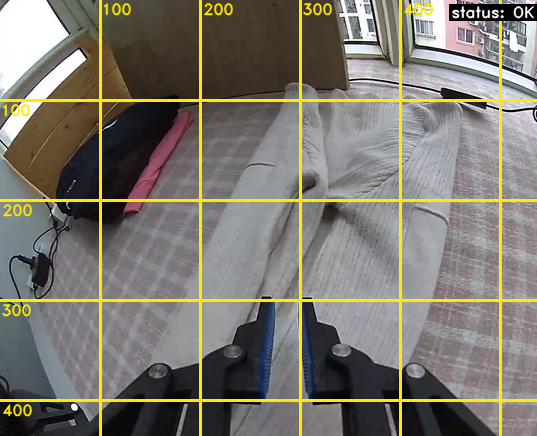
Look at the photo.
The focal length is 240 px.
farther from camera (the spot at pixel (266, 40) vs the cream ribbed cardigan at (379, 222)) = spot at pixel (266, 40)
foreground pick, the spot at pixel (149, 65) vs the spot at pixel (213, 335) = spot at pixel (213, 335)
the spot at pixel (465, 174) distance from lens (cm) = 17.2
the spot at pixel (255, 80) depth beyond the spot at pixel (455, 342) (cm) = 26.3
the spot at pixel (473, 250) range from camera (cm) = 13.6
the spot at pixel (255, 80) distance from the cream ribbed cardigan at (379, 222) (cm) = 34.0
